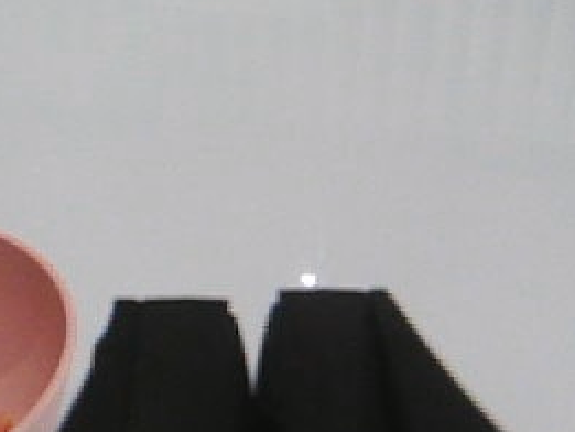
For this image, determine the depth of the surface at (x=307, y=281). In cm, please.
44.7
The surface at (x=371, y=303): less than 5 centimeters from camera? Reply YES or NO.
NO
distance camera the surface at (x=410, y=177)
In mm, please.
524
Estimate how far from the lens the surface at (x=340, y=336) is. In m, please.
0.111
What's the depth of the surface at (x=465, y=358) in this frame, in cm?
41.4
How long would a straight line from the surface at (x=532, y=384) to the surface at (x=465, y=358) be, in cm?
2.5
